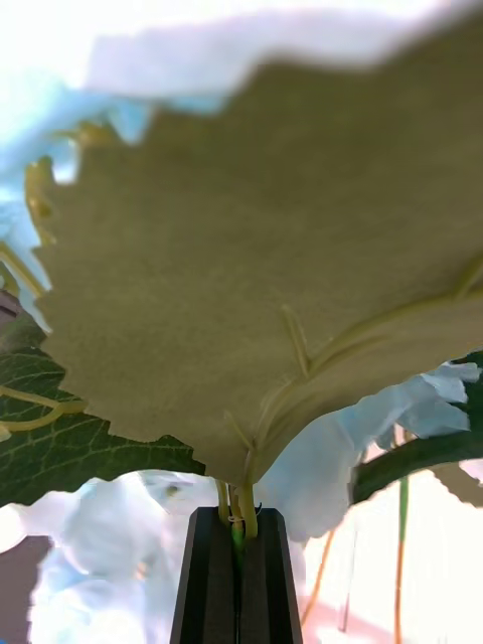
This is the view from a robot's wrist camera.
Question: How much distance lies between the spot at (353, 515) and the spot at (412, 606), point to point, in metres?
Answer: 0.06 m.

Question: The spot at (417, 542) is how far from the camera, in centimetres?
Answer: 26 cm.

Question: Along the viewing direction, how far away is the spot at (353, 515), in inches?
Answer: 11 in.

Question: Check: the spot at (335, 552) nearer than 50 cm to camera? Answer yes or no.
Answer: Yes.

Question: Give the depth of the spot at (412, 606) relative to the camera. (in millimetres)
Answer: 256 mm.

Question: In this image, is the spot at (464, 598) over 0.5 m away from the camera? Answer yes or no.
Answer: No.

